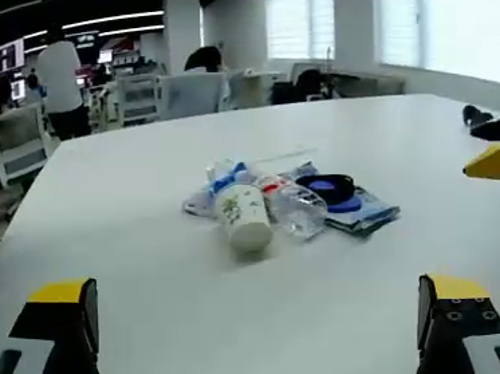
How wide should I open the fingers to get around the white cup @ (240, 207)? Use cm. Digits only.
5.7
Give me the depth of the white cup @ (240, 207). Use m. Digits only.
0.352
